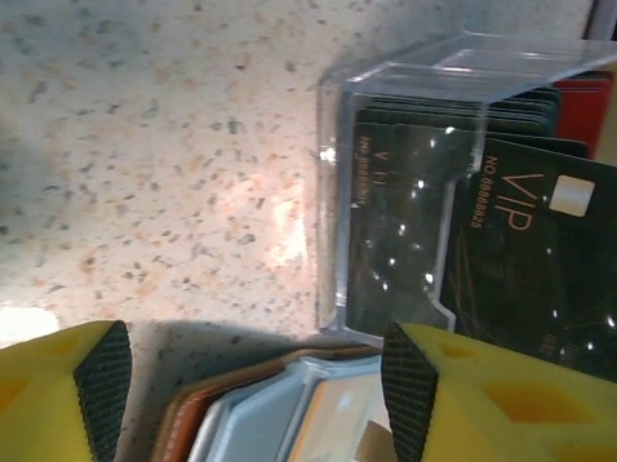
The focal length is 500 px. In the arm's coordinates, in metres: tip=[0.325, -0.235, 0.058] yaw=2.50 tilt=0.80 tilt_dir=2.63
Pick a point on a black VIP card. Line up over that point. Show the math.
Black VIP card: pixel (554, 248)
Where the gripper would land: (119, 252)
Error right in the image ≈ 0.095 m
Error up in the image ≈ -0.009 m
Image right, in the arm's axes = (cos(yaw), sin(yaw)) = (cos(2.50), sin(2.50)) = (-0.801, 0.598)
Image up, in the arm's axes = (-sin(yaw), cos(yaw)) = (-0.598, -0.801)
Move = error right · image right + error up · image up = 0.095 · (-0.801, 0.598) + (-0.009) · (-0.598, -0.801) = (-0.071, 0.064) m
New position = tip + move = (0.325, -0.235) + (-0.071, 0.064) = (0.254, -0.171) m
Distance to move = √((-0.071)² + 0.064²) = 0.096 m
Lined up before moving (within 0.02 m)? 0.096 ≥ 0.02, so no
